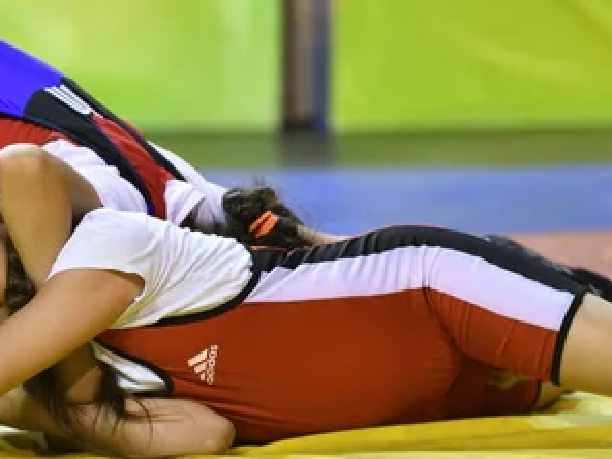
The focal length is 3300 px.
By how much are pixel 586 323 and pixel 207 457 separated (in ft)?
1.55

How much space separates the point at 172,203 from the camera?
446 cm

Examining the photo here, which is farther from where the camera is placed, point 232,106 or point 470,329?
point 232,106

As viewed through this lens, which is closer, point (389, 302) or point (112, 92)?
point (389, 302)

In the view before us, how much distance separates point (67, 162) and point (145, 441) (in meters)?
0.54

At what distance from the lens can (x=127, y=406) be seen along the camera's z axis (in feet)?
12.8

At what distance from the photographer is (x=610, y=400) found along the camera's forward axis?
4572mm

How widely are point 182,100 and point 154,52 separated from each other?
8.5 inches

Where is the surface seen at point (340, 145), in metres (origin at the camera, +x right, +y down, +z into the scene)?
(0.12, -0.29, 11.51)

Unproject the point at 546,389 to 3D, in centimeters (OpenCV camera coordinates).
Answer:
(32, 21, 437)

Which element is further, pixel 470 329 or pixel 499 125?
pixel 499 125

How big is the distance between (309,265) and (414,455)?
0.37 metres

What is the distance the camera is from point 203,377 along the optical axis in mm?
3965

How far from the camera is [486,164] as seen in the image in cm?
1043

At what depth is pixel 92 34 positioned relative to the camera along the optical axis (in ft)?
38.6

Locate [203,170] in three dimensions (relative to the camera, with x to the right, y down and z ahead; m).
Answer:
(-0.30, -0.17, 9.78)

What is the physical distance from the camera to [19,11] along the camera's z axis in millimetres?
11686

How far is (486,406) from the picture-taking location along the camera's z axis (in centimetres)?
429

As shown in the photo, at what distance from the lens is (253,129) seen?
1215cm

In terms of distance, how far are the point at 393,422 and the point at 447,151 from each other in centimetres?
706

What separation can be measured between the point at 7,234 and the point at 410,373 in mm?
538
